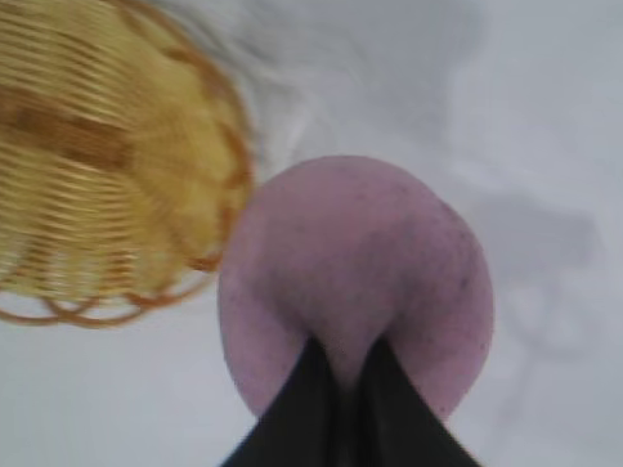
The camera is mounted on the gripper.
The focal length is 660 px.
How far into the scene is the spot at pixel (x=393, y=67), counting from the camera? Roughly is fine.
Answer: 234 mm
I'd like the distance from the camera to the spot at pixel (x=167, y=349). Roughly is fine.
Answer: 267 mm
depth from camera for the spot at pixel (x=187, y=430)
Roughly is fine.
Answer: 275 mm
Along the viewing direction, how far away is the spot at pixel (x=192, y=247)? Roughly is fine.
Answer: 232 mm
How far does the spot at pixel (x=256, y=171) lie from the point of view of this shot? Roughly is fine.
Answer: 245 mm
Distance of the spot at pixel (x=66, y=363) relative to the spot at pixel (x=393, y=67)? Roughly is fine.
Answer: 172 mm
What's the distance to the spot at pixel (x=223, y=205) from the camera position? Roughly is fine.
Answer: 225 mm
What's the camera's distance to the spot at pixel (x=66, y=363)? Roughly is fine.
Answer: 272 mm
